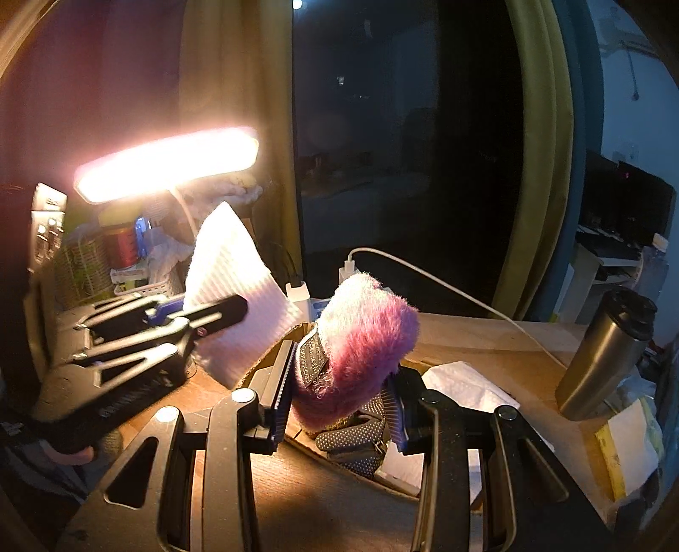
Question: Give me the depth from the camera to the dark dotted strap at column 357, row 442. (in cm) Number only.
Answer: 21.4

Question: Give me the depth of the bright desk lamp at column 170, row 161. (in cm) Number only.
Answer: 15.5

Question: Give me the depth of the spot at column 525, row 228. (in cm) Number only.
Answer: 63.5

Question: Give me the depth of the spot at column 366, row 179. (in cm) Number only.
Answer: 67.4

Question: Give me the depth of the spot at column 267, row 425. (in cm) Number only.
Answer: 7.0

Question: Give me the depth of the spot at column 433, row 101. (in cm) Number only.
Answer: 58.2

